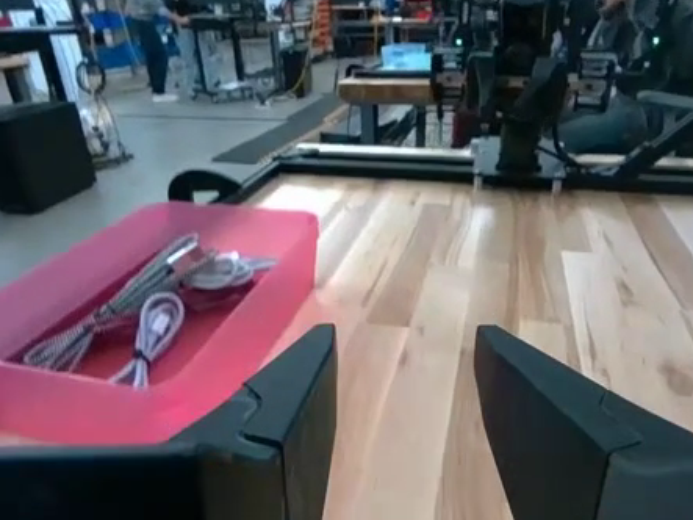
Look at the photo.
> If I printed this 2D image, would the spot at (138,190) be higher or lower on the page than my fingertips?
Higher
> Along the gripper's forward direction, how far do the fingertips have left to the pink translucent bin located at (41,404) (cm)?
14.6 cm
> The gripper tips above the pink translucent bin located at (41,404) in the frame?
Yes
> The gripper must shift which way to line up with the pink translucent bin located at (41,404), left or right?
Left
